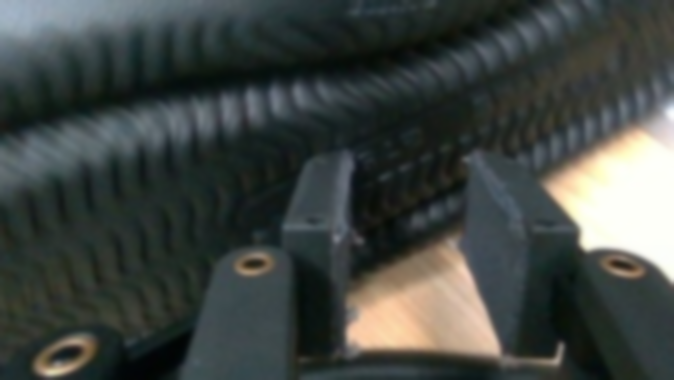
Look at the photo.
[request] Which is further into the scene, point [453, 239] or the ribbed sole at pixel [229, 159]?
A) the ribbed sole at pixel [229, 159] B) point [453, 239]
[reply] B) point [453, 239]
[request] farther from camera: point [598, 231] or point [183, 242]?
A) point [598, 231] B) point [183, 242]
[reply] A) point [598, 231]
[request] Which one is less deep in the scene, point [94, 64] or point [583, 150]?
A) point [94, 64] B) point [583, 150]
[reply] A) point [94, 64]
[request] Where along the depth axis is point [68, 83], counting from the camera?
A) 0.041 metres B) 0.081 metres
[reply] B) 0.081 metres
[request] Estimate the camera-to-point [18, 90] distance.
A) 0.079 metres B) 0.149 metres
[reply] A) 0.079 metres
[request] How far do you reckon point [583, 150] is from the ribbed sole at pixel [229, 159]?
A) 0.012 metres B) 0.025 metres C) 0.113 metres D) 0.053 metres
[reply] C) 0.113 metres
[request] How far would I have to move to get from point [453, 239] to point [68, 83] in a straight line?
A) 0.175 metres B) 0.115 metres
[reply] B) 0.115 metres
